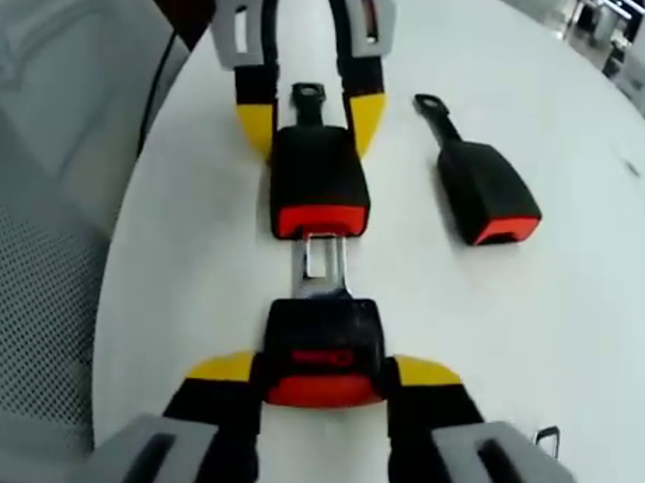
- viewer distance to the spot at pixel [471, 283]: 15.1 centimeters.
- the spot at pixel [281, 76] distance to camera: 24.7 centimeters.
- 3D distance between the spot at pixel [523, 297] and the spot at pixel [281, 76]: 26.8 centimeters.
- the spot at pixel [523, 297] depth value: 14.7 centimeters.
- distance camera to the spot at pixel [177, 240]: 15.4 centimeters.
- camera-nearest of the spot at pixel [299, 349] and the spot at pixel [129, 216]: The spot at pixel [299, 349].
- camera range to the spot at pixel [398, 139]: 20.7 centimeters.
